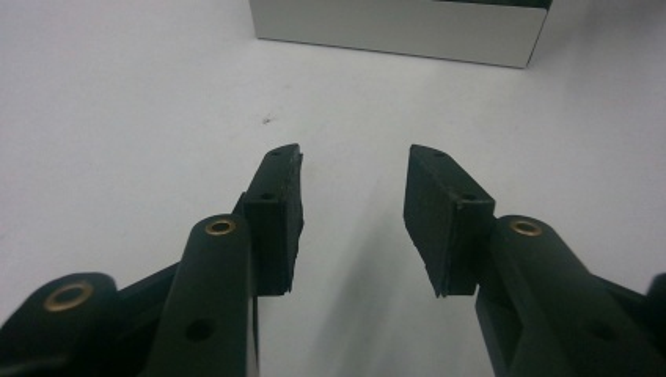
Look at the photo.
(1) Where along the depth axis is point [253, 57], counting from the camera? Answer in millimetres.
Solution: 210
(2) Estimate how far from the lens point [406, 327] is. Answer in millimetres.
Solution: 122
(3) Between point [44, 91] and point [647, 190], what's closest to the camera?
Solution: point [647, 190]
